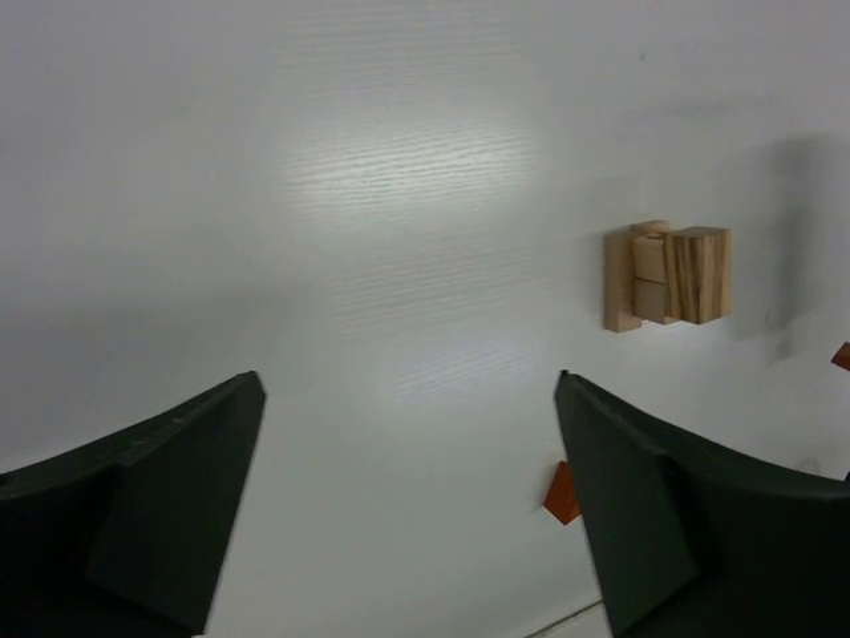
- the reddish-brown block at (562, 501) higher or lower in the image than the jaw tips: lower
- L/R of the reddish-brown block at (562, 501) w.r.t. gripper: right
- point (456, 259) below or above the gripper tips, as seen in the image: above
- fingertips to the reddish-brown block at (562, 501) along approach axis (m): 0.072
